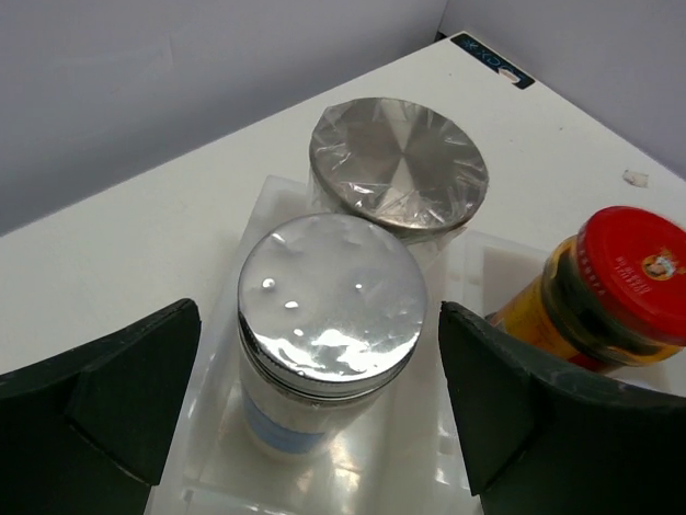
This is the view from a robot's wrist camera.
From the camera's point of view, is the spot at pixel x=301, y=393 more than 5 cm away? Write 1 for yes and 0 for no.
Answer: 1
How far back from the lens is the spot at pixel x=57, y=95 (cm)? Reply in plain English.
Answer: The distance between the lens and the spot at pixel x=57, y=95 is 27.8 cm.
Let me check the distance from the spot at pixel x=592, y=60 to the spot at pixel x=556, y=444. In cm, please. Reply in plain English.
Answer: A straight line from the spot at pixel x=592, y=60 to the spot at pixel x=556, y=444 would be 52.9 cm long.
